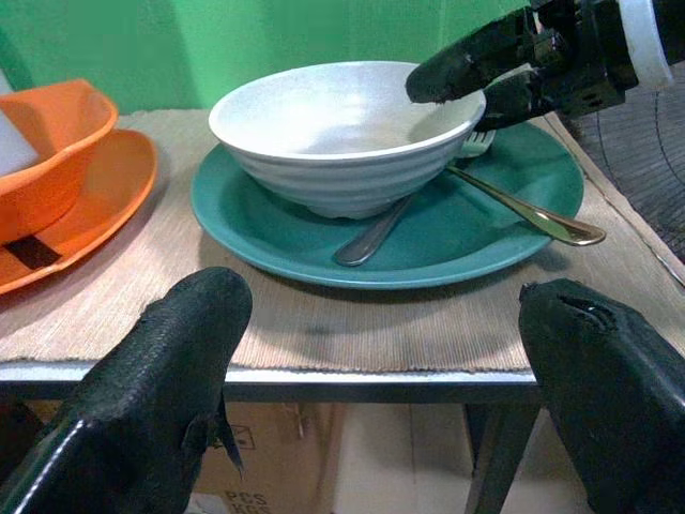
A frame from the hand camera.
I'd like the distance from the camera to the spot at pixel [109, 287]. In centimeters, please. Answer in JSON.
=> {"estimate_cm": 24.1}
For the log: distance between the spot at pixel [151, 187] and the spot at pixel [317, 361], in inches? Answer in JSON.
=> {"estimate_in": 7.1}
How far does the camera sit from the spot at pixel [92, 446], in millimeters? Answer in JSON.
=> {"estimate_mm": 53}
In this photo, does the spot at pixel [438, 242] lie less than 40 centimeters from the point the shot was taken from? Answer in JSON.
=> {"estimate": true}
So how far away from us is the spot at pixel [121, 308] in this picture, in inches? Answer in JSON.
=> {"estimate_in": 9.0}
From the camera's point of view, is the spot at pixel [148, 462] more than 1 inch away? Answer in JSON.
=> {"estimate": true}
